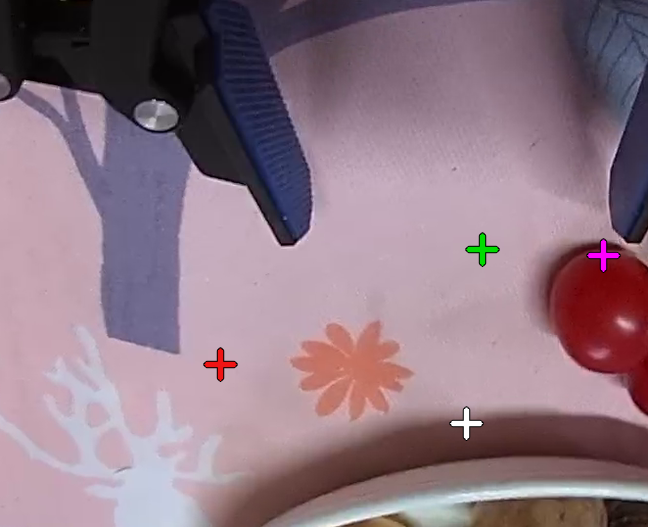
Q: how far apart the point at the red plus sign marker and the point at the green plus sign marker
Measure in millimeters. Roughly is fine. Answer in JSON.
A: {"value_mm": 79}
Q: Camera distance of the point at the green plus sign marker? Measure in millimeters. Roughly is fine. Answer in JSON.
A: {"value_mm": 144}
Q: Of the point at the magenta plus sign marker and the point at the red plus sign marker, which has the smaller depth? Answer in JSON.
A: {"value": "point at the magenta plus sign marker"}
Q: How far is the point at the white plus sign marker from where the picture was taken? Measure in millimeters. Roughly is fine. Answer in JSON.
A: {"value_mm": 171}
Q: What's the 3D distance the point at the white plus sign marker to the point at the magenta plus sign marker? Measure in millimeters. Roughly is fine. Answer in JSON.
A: {"value_mm": 69}
